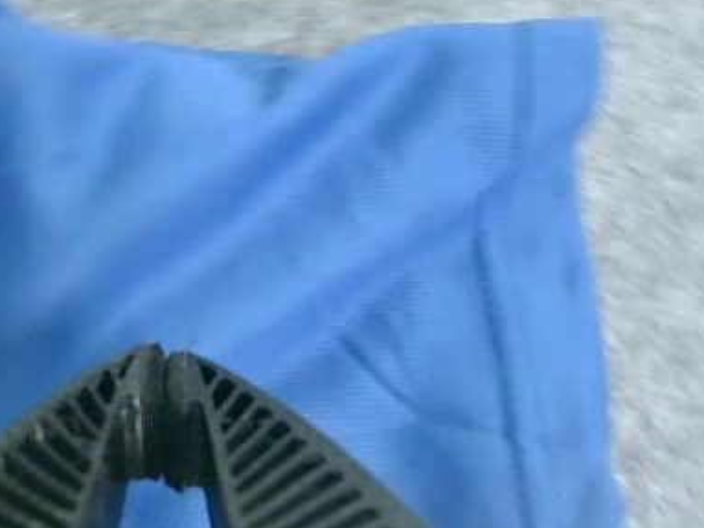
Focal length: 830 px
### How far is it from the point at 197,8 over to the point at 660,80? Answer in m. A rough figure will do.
0.13 m.

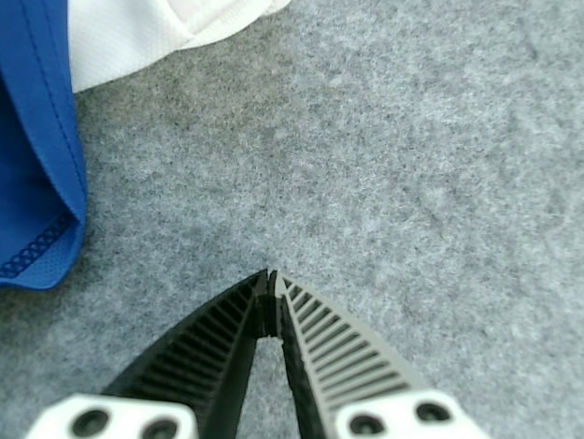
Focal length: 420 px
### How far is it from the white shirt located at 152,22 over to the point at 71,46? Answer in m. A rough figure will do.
0.02 m.

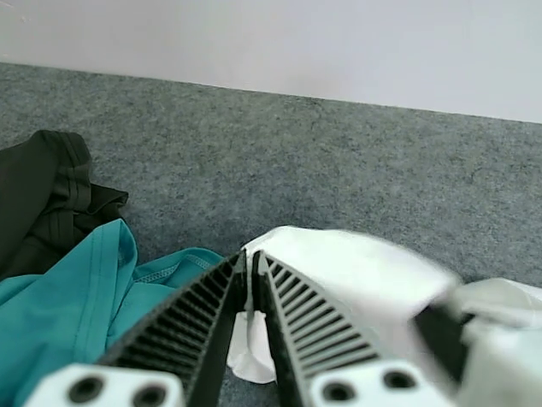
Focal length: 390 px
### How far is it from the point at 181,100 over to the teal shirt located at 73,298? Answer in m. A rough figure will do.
0.24 m.

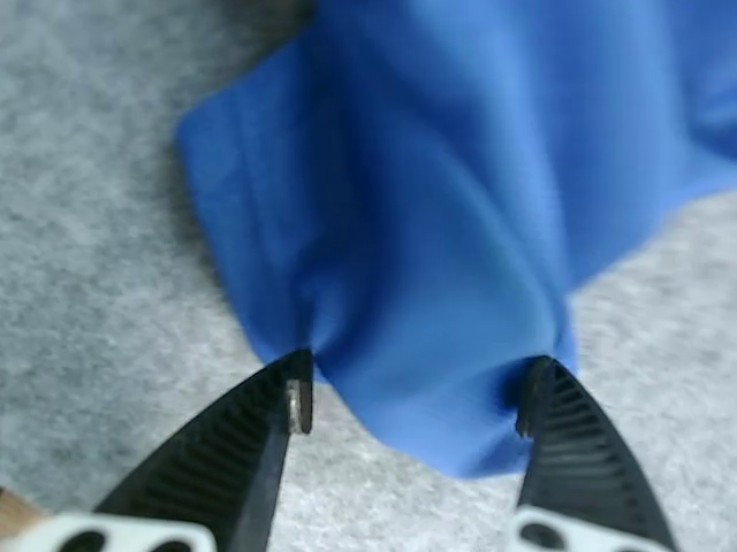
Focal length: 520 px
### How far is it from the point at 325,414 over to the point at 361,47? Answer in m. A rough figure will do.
0.09 m.

